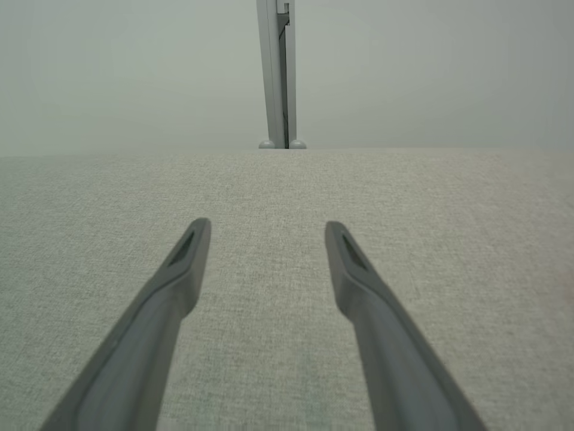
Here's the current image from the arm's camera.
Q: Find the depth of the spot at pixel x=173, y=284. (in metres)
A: 0.077 m
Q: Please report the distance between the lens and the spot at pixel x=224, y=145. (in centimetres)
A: 68.5 cm
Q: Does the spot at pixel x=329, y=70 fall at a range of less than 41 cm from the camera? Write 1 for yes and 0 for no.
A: 0
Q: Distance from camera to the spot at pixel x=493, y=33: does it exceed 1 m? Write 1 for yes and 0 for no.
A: 0
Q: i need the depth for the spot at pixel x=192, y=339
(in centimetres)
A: 16.5 cm
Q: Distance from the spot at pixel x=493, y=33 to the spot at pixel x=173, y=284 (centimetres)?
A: 65.8 cm
